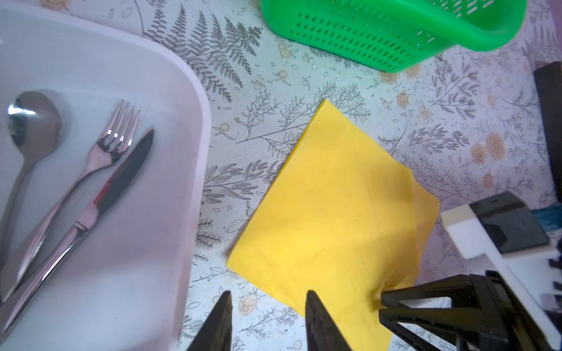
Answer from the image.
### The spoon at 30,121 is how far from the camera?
14.1 centimeters or so.

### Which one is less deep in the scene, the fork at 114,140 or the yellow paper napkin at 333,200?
The fork is in front.

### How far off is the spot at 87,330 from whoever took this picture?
Around 14.4 centimeters.

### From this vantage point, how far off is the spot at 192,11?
It's 20.8 centimeters away.

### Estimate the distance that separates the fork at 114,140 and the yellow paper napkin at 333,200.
Around 21.6 centimeters.

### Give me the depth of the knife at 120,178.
It's about 16.4 centimeters away.

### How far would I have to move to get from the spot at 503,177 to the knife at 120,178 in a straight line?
Straight line: 49.0 centimeters.

